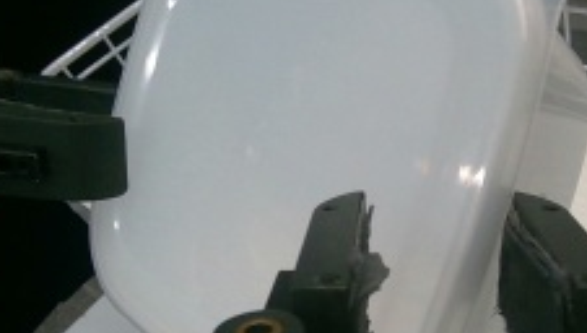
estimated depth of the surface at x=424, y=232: 12 cm
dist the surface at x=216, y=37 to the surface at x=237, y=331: 14 cm
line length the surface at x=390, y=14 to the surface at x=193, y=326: 11 cm
